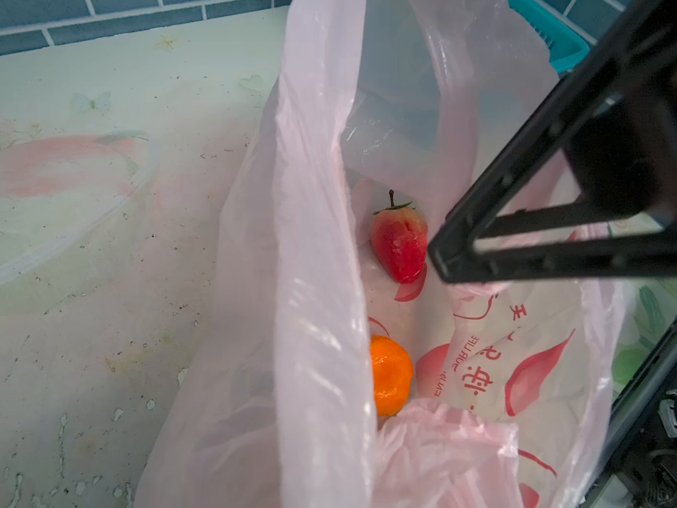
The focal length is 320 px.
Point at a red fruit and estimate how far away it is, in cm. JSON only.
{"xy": [399, 227], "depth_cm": 29.3}
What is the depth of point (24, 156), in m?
0.339
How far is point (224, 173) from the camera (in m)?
0.372
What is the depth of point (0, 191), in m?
0.319
